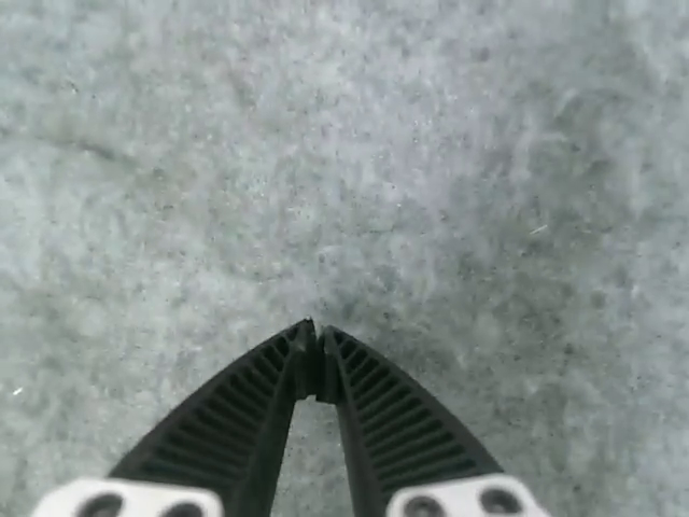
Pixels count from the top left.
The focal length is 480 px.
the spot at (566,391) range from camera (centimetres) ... 13.7
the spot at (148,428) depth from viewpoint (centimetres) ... 13.3
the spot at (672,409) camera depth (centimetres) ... 13.8
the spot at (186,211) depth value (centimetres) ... 13.9
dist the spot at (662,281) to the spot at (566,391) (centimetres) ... 4.3
